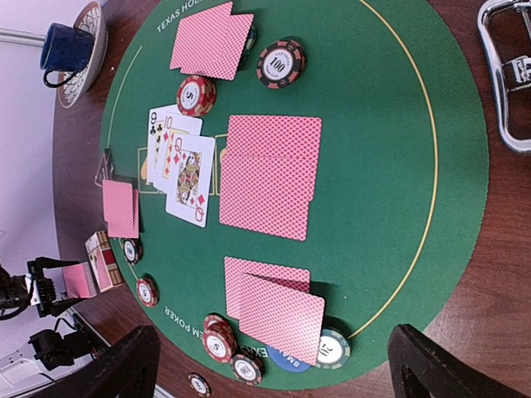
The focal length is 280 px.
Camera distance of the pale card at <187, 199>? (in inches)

Roughly 11.1 inches.

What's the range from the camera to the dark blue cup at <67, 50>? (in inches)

Depth: 13.9 inches.

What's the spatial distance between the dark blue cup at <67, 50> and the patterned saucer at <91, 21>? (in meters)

The distance is about 0.087 meters.

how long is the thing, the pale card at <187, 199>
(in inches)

3.4 inches end to end.

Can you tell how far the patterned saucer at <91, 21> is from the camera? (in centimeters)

Depth: 38.7 centimeters.

